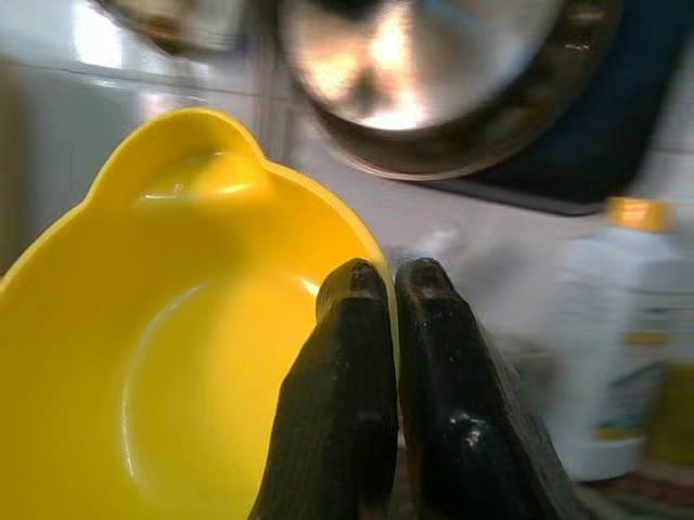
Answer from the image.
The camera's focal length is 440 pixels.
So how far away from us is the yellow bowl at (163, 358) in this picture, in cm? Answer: 15.2
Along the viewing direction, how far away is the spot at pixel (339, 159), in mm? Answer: 444
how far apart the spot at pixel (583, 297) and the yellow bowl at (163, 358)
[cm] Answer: 32.7
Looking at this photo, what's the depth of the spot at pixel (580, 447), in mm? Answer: 343
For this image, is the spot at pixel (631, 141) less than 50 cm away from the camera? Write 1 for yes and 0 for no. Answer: 1
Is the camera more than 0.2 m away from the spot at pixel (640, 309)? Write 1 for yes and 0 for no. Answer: 1
